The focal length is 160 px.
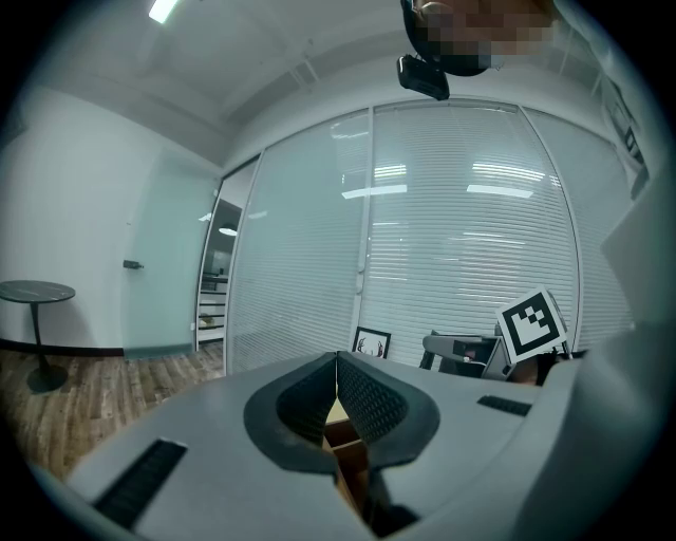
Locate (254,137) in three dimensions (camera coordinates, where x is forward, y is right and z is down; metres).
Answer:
(1.437, -0.991, -1.583)

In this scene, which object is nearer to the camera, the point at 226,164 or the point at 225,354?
the point at 225,354

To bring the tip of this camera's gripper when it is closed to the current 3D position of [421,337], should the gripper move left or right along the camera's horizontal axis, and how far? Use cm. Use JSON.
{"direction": "right", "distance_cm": 34.7}

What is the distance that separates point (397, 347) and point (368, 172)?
889 mm

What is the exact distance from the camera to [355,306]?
28.77 inches

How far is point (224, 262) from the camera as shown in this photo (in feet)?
6.727

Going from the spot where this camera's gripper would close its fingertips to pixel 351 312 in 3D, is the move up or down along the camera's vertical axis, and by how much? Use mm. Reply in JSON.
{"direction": "down", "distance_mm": 143}

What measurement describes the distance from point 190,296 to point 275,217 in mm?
1687

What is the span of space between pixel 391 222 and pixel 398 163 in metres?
0.348

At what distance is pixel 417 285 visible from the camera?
0.636 m

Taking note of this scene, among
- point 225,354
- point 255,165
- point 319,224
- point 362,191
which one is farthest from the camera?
point 255,165

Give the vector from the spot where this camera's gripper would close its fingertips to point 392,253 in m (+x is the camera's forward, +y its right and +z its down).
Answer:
(0.587, 0.239, -0.135)

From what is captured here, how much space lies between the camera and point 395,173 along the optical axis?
723 millimetres

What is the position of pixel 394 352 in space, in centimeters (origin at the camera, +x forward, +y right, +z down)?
(63.8, 25.0, 35.9)

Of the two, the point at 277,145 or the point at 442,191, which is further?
the point at 277,145

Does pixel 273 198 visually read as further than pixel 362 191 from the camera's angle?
Yes

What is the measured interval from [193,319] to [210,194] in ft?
5.443

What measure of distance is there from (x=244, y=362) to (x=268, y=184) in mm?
1453

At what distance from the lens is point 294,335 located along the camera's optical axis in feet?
2.853

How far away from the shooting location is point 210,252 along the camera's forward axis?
1.839 meters

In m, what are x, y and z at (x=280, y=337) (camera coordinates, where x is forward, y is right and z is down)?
(0.913, -0.353, 0.411)

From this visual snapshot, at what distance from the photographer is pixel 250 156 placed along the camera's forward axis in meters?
1.380

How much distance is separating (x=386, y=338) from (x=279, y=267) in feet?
2.413

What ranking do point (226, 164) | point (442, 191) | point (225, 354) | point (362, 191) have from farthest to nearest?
point (226, 164)
point (225, 354)
point (362, 191)
point (442, 191)

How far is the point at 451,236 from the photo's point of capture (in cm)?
59.0

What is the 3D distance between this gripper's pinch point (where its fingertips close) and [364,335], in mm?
629

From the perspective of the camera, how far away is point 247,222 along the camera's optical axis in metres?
1.205
